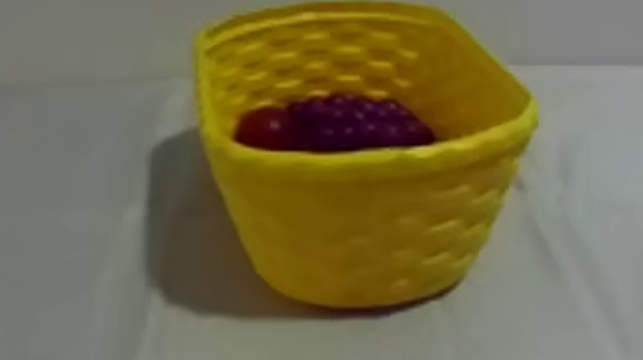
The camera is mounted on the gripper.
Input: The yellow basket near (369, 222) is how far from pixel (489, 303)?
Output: 4.0 inches
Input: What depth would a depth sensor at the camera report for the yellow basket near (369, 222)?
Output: 15.0 inches
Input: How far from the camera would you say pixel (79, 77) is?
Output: 28.1 inches
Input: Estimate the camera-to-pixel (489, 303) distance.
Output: 16.7 inches
